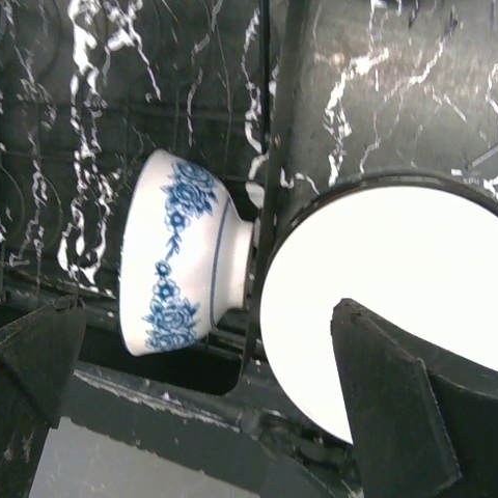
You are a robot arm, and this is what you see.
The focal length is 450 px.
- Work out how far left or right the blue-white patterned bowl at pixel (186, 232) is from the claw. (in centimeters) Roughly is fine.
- left: 1cm
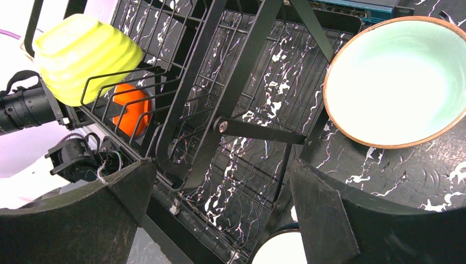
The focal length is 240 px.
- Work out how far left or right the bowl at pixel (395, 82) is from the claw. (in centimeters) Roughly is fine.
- right: 16cm
